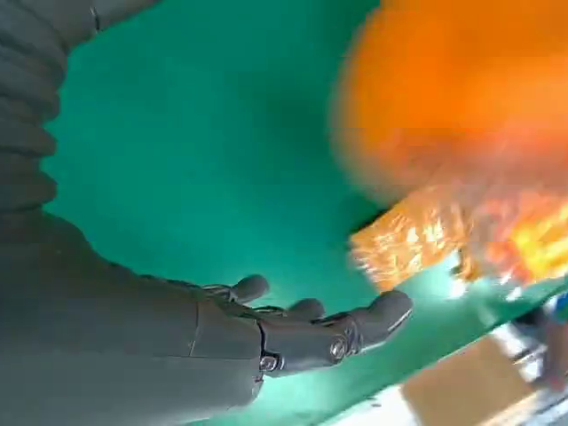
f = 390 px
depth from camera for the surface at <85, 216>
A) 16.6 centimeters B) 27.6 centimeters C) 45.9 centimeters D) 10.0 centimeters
B) 27.6 centimeters
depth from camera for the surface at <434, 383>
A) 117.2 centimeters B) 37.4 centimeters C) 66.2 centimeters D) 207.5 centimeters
C) 66.2 centimeters
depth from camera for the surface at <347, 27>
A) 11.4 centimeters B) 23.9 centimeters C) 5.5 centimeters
B) 23.9 centimeters
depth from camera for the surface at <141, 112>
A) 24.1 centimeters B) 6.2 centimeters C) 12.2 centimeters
A) 24.1 centimeters
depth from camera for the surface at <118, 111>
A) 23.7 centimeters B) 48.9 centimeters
A) 23.7 centimeters
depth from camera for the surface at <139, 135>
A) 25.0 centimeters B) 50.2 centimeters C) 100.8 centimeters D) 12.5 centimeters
A) 25.0 centimeters
